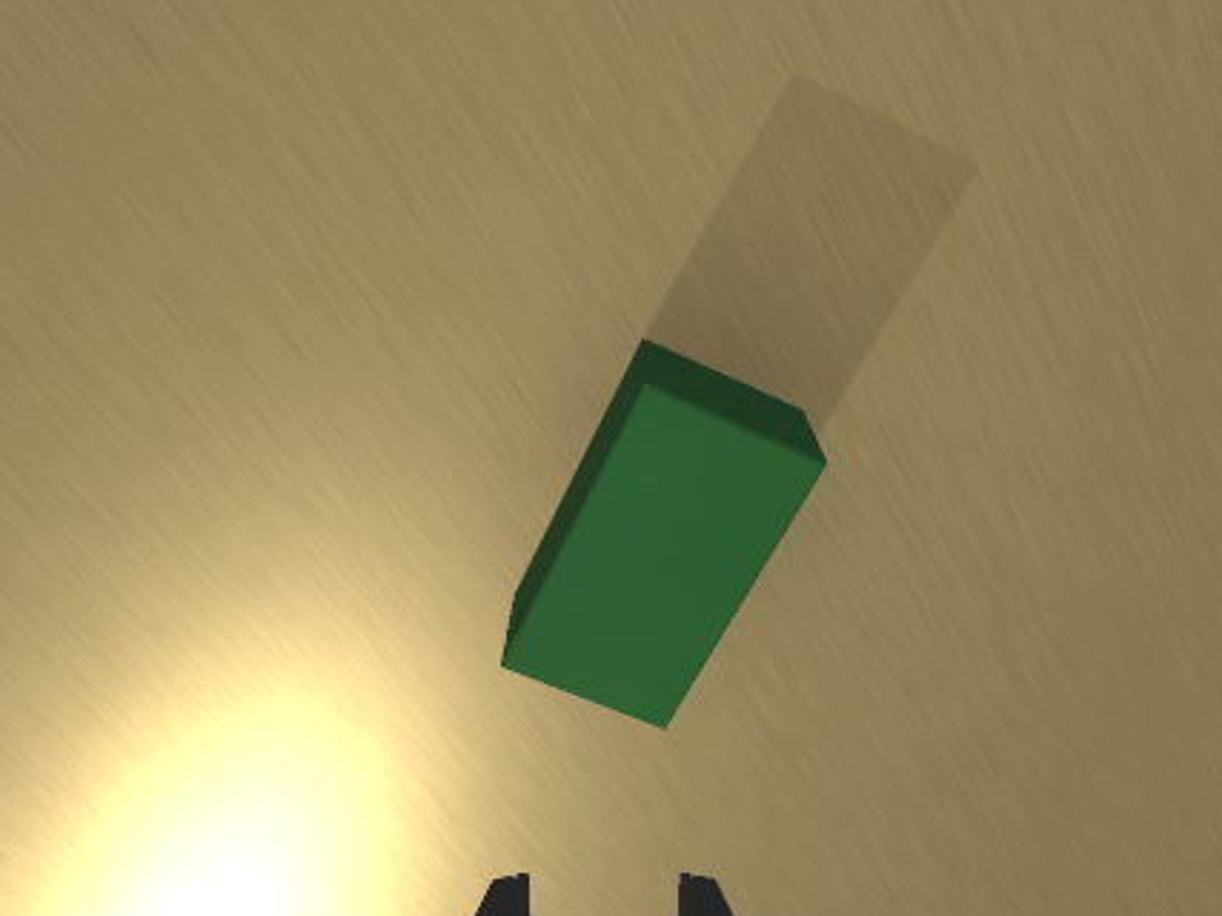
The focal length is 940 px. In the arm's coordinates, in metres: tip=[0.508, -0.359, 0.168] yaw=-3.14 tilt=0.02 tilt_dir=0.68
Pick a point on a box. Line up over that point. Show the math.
Box: at (659, 536)
Going straight down, the gripper lands at: (613, 484)
Gap right in the picture: about 0.011 m
Gap up in the picture: about -0.012 m
Picture right, in the arm's axes = (cos(yaw), sin(yaw)) = (cos(-3.14), sin(-3.14)) = (-1.000, -0.002)
Picture up, in the arm's axes = (-sin(yaw), cos(yaw)) = (0.002, -1.000)
Move = gap right * picture right + gap up * picture up = 0.011 * (-1.000, -0.002) + (-0.012) * (0.002, -1.000) = (-0.011, 0.012) m
New position = tip + move = (0.508, -0.359) + (-0.011, 0.012) = (0.497, -0.347) m
Length of the move = sqrt((-0.011)^2 + 0.012^2) = 0.016 m
Lined up before moving (within 0.02 m)? 0.016 < 0.02, so yes
